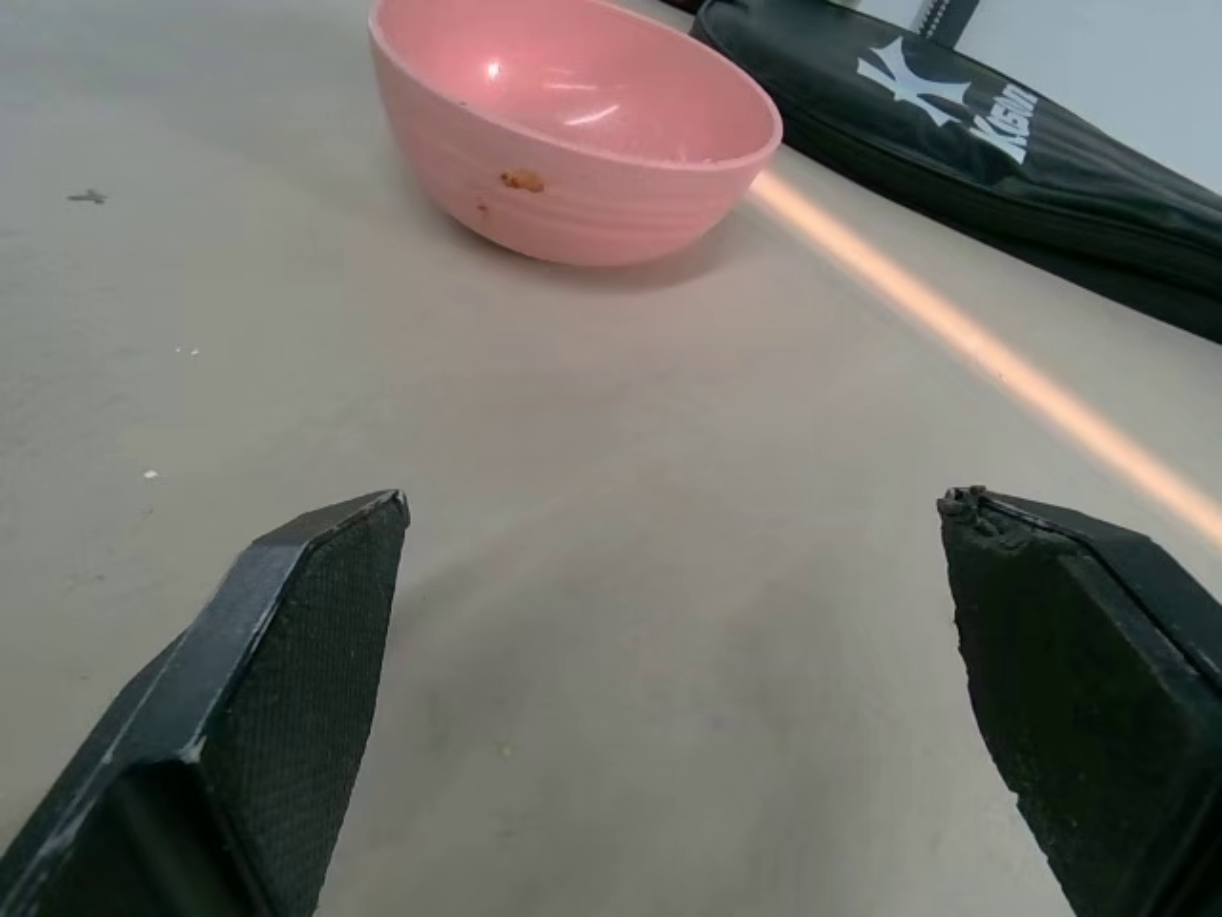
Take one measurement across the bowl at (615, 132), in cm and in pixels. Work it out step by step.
Actual size ≈ 12.8 cm
Opposite edges: (394, 132), (779, 132)
Size in the image = 779 − 394 = 385 px
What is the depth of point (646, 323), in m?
0.249
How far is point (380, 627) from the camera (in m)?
0.092
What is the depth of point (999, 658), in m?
0.084
